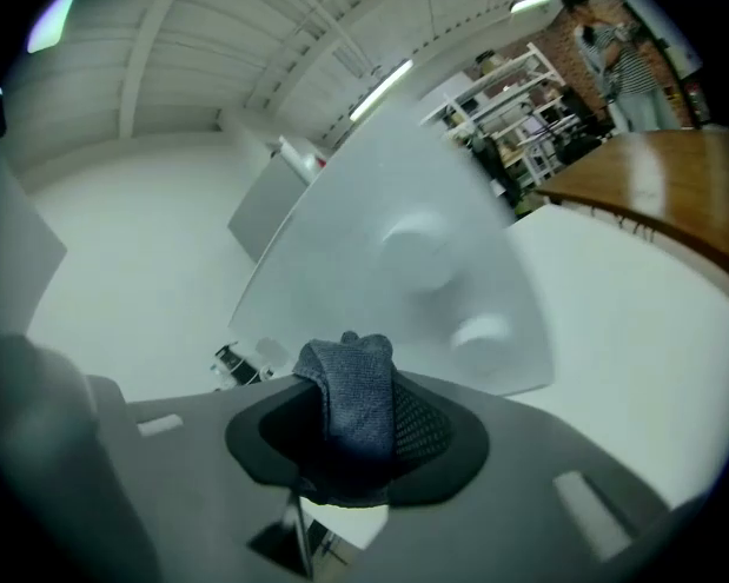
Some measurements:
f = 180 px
distance from camera to the spot at <492, 140> (inches)?
=> 38.7
distance from camera to the spot at <343, 415> (inches)?
=> 3.1
distance from camera to the spot at <292, 134> (inches)?
=> 57.9
distance from camera to the spot at <239, 138> (inches)?
=> 40.4
distance from camera to the spot at <421, 383> (inches)?
=> 3.3
distance from camera to the spot at <296, 186> (inches)?
=> 24.1
The spot at <239, 196> — depth (inches)?
=> 39.7
What's the 3D distance the spot at <239, 138> to the spot at <492, 140> (inches)?
=> 83.6
